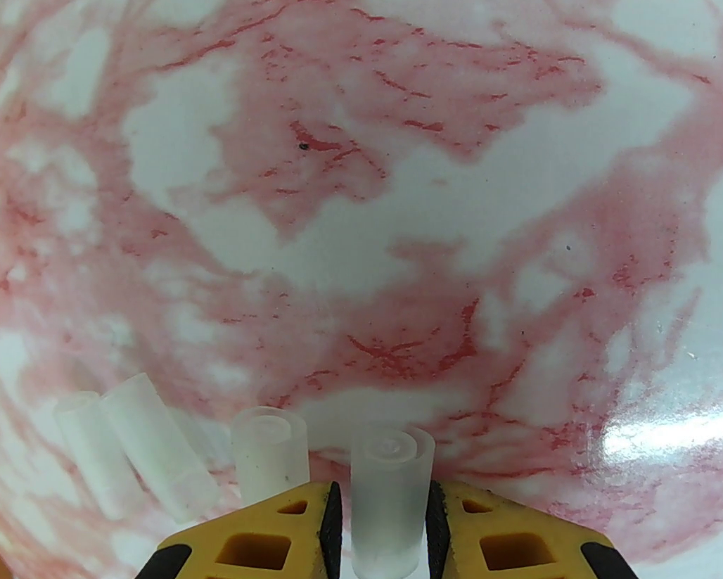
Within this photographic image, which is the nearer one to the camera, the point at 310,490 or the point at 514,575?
the point at 514,575

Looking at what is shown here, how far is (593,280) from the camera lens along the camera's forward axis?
7.2 centimetres

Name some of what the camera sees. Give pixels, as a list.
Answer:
- clear pen cap (389,472)

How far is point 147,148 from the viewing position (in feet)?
0.287

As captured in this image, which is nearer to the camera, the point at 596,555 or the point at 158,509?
the point at 596,555

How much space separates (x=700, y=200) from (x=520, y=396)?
0.047 m

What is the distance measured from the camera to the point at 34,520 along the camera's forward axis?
169 millimetres

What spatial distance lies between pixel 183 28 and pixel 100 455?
0.110 metres

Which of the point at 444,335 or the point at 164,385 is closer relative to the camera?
the point at 444,335

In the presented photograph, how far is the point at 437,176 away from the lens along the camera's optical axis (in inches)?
2.92

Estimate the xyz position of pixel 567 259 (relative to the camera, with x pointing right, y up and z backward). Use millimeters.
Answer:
(33, 5, -72)

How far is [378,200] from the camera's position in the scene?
0.078 meters

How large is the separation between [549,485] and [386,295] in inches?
2.03

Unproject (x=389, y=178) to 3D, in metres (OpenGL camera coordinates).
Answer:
(0.005, 0.018, -0.076)

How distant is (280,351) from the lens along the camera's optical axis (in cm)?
9.2

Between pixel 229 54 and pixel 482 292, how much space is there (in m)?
0.062

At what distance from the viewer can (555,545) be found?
0.206 ft

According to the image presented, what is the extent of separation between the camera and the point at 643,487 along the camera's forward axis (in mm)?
80
